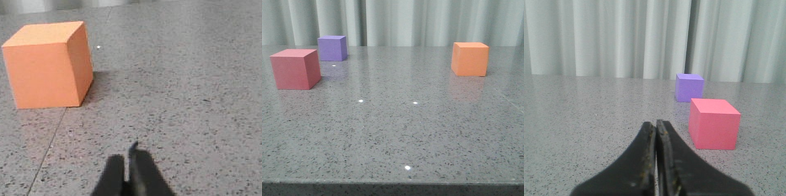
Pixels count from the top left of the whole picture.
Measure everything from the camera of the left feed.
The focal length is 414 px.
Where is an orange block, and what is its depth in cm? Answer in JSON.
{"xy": [47, 64], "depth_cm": 36.0}
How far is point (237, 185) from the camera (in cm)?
25.2
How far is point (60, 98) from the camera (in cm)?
37.2
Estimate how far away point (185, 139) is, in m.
0.30
